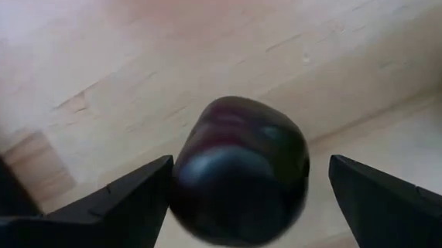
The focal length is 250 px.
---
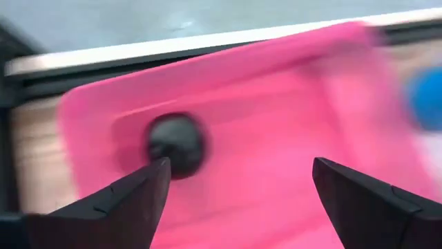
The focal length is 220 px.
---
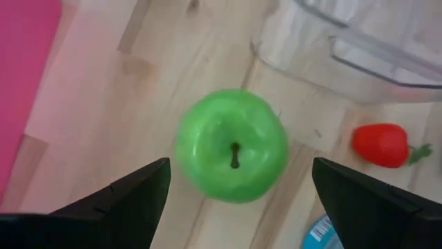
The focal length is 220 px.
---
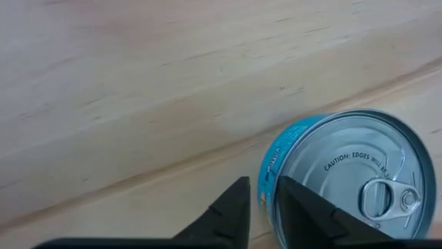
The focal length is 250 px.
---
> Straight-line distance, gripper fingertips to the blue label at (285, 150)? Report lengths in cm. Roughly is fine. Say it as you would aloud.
two centimetres
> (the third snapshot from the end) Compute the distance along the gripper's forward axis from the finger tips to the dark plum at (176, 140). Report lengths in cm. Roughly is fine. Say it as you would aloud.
five centimetres
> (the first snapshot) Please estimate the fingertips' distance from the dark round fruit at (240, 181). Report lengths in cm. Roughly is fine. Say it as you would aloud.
three centimetres
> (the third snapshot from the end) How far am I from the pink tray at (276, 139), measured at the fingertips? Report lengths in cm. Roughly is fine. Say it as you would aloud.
thirteen centimetres
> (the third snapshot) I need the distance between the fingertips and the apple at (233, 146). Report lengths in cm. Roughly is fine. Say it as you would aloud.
three centimetres
